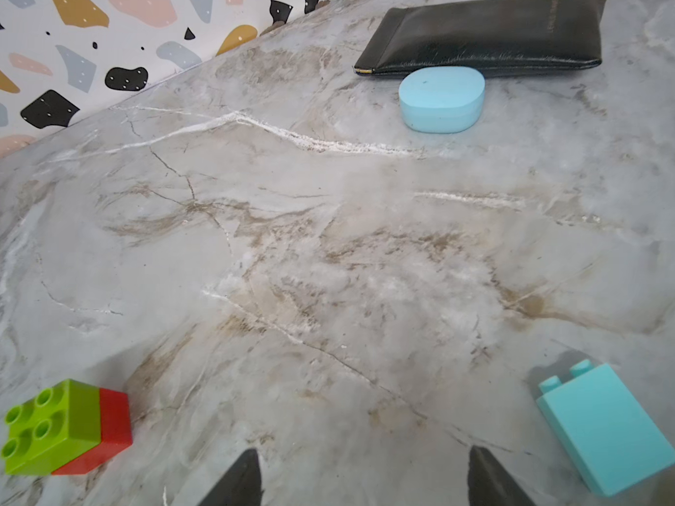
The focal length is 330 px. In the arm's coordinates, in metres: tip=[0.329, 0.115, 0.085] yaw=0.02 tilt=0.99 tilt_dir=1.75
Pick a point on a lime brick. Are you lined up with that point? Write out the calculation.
Lime brick: at (54, 423)
Going straight down, the gripper lands at: (405, 471)
Offset right in the image ~ -0.166 m
Offset up in the image ~ 0.017 m
Image right, in the arm's axes = (cos(yaw), sin(yaw)) = (cos(0.02), sin(0.02)) = (1.000, 0.020)
Image up, in the arm's axes = (-sin(yaw), cos(yaw)) = (-0.020, 1.000)
Move = offset right * image right + offset up * image up = -0.166 * (1.000, 0.020) + 0.017 * (-0.020, 1.000) = (-0.166, 0.014) m
Goal = tip + move = (0.329, 0.115) + (-0.166, 0.014) = (0.163, 0.129) m
Distance to move = sqrt((-0.166)**2 + 0.014**2) = 0.167 m
Lined up (within 0.02 m)? 0.167 >= 0.02, so no
